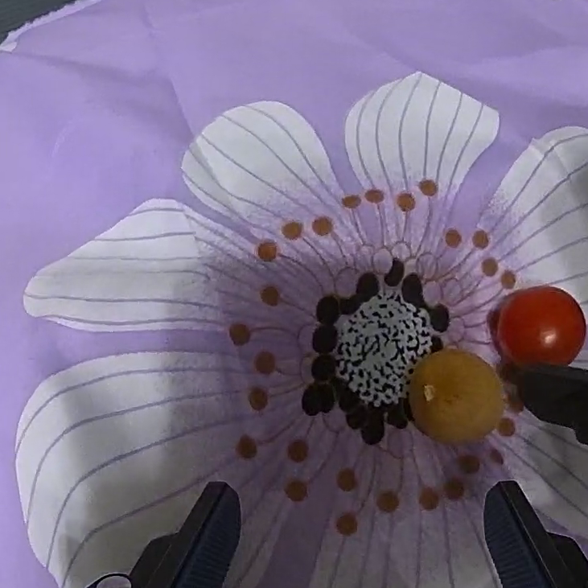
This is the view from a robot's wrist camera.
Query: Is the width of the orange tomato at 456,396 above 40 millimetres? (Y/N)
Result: N
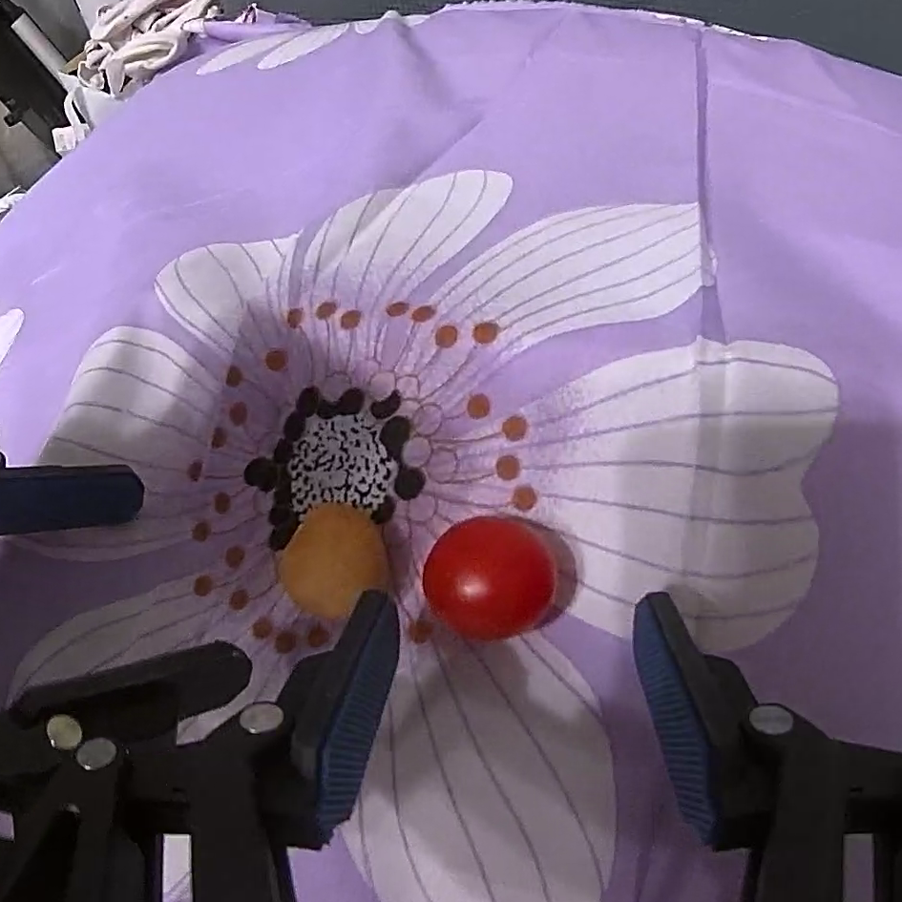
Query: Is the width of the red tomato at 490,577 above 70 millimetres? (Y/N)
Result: N
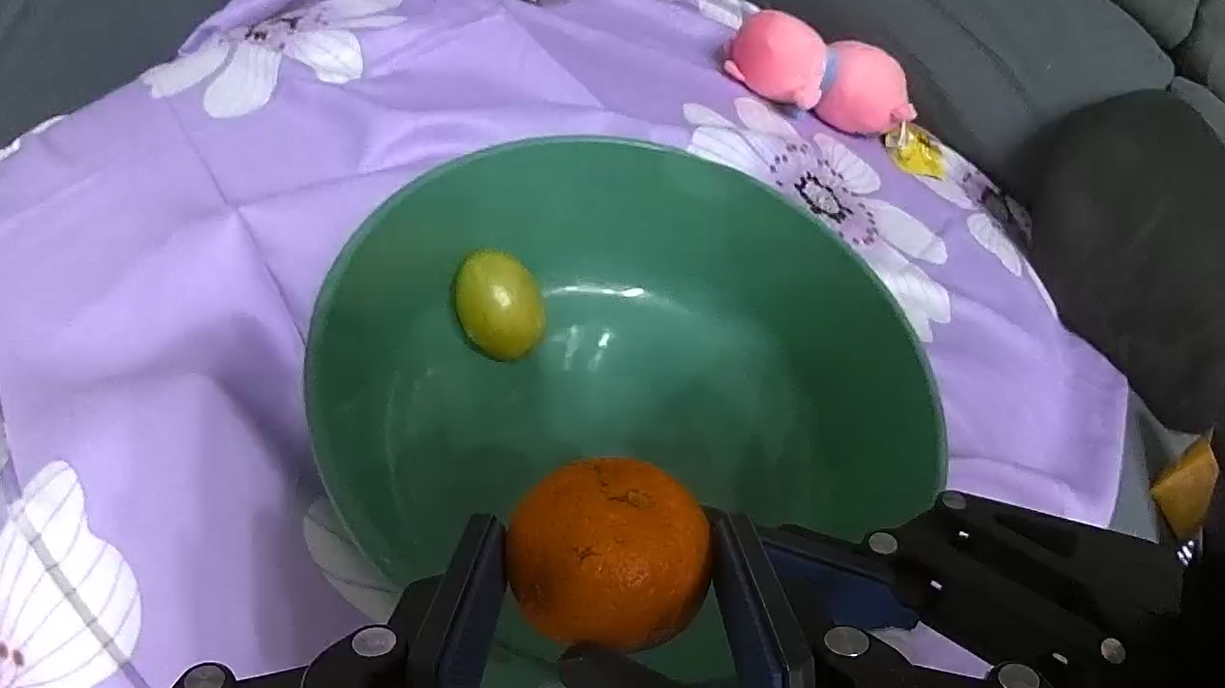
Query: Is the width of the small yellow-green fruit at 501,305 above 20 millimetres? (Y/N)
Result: Y
